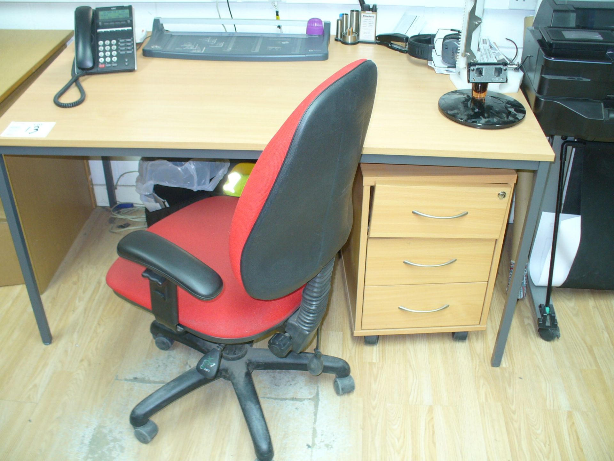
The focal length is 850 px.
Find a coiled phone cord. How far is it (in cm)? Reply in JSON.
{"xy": [68, 86], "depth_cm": 232.8}
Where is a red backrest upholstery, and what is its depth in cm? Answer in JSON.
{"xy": [303, 187], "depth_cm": 175.7}
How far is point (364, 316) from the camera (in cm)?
246.8
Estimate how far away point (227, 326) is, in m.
1.983
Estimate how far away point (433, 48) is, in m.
2.509
